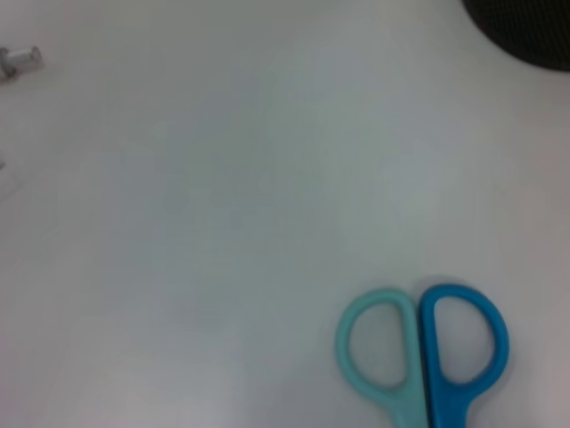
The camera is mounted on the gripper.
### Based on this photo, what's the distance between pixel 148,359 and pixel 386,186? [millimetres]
96 millimetres or so.

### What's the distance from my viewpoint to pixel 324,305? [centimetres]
Approximately 19.7 centimetres.

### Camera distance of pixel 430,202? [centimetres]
Pixel 430,202 sits about 20.0 centimetres away.

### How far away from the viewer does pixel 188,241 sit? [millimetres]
The camera is 207 millimetres from pixel 188,241.

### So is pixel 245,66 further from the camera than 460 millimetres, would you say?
no

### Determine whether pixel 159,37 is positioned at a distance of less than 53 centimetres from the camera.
yes

